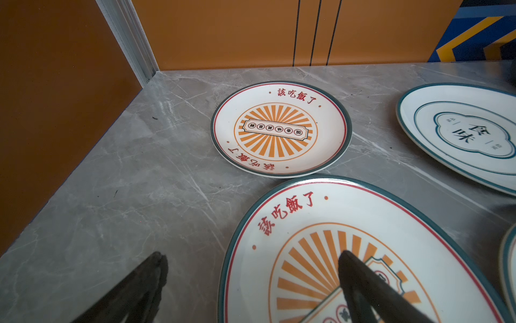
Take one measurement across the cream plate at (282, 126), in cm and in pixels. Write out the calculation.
Actual size: about 17.6 cm
Edge pixels: (211, 129), (351, 129)
Size in the image = 351 - 211 = 140 px
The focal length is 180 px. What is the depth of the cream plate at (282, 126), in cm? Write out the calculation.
Distance = focal length * actual size / size in the image = 180 * 17.6 / 140 = 22.6 cm
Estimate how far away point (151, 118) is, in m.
0.29
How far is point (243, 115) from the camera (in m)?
0.27
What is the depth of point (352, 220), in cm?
16.6
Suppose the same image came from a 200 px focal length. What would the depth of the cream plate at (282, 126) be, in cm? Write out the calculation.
Distance = focal length * actual size / size in the image = 200 * 17.6 / 140 = 25.1 cm
